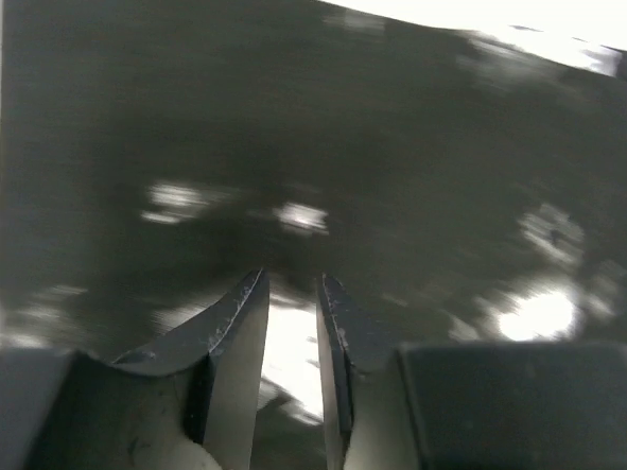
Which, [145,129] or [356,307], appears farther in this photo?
[145,129]

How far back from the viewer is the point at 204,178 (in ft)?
0.578

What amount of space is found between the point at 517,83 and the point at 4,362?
23.4 centimetres

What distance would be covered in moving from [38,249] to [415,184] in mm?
167

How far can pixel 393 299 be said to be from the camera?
0.211 meters

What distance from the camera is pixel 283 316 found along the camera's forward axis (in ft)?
0.643

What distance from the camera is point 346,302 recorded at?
109 mm

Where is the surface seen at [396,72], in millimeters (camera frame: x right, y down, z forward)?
(38, -75, 190)

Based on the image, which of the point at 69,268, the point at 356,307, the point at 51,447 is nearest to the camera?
the point at 51,447

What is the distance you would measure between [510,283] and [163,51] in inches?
8.15

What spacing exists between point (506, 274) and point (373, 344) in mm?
173

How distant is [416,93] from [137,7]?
0.124 meters

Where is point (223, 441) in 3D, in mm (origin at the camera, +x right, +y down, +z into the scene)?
(-18, 41, 82)

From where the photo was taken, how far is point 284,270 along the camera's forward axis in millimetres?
192

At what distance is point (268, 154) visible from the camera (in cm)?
18.2

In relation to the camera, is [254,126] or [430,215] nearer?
[254,126]

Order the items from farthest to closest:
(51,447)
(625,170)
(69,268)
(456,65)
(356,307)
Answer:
(625,170) → (456,65) → (69,268) → (356,307) → (51,447)

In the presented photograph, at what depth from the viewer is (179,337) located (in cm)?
8.6

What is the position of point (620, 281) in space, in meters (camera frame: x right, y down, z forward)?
(0.189, 0.029, 0.255)

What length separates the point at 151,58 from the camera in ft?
0.535

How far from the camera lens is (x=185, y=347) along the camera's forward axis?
0.261 ft

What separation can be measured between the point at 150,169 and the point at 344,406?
0.141 m

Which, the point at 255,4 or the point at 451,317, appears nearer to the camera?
the point at 255,4
